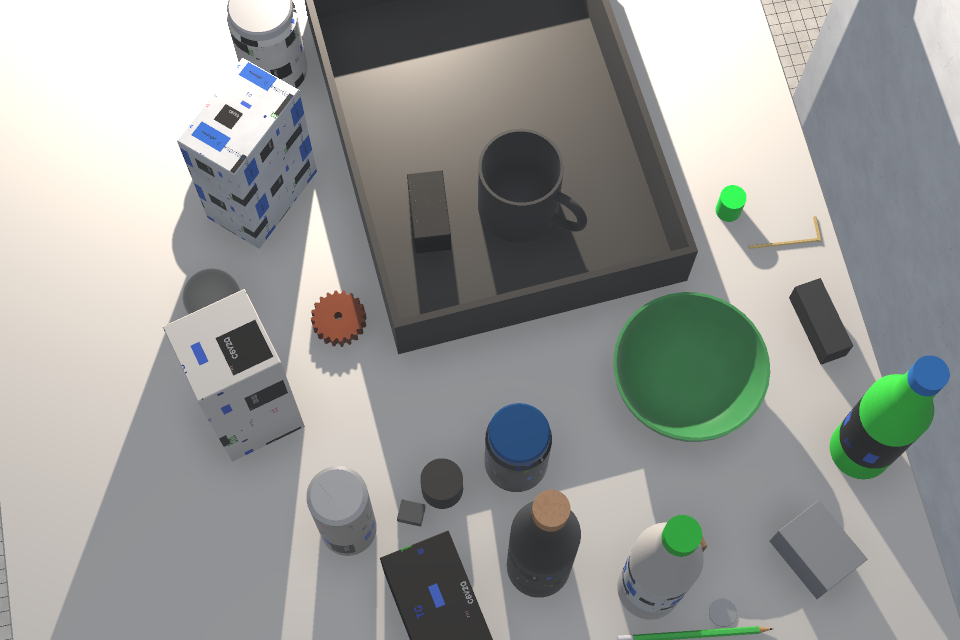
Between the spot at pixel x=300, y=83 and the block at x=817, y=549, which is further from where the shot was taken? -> The spot at pixel x=300, y=83
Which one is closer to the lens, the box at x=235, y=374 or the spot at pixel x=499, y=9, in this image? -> The box at x=235, y=374
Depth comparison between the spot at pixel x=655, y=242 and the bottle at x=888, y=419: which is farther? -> The spot at pixel x=655, y=242
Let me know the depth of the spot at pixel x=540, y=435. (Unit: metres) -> 1.30 m
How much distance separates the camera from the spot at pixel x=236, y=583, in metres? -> 1.36 m
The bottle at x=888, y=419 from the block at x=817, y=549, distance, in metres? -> 0.15 m
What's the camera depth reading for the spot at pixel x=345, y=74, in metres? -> 1.55 m
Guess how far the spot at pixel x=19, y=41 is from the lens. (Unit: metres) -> 1.56 m
